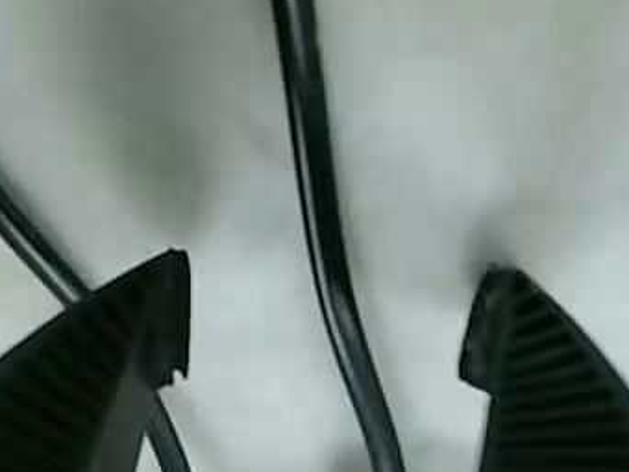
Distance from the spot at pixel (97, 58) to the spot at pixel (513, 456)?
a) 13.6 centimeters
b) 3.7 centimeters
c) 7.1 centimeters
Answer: c
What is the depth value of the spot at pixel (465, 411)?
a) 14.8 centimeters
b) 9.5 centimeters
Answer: a
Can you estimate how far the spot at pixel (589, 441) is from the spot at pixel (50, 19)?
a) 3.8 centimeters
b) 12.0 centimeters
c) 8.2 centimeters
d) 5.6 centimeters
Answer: c
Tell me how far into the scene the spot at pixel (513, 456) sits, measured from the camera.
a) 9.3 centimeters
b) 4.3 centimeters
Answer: a
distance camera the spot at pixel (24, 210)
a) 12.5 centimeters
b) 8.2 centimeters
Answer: a
